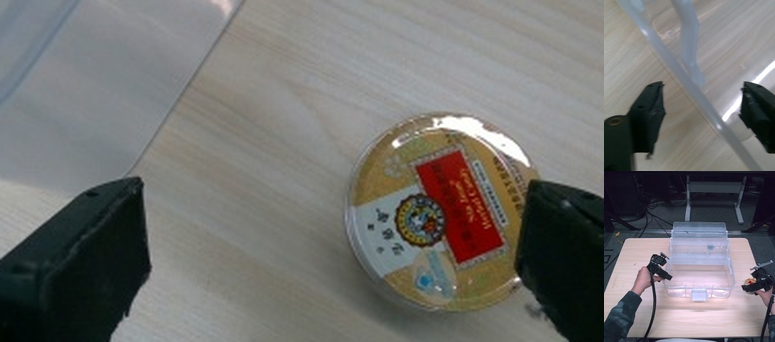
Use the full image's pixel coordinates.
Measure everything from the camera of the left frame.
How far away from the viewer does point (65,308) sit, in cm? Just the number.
6.5
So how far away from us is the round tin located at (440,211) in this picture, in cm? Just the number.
15.8
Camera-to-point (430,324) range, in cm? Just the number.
17.2
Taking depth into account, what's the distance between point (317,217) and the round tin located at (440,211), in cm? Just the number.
4.8
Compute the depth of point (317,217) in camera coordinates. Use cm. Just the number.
17.9
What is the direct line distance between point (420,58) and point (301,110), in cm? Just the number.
5.7
